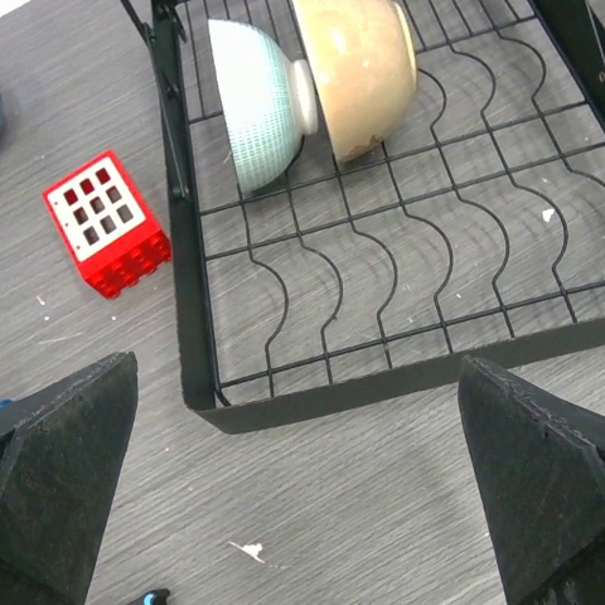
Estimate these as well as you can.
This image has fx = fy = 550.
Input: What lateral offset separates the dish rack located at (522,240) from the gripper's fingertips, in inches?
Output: Right 5.7 inches
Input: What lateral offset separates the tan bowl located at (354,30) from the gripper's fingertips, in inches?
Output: Right 1.2 inches
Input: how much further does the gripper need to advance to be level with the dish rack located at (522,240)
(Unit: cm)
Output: 17.7 centimeters
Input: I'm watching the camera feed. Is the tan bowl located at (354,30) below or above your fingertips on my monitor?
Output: Above
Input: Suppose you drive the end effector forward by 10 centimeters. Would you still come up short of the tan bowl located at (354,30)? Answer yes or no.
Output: Yes
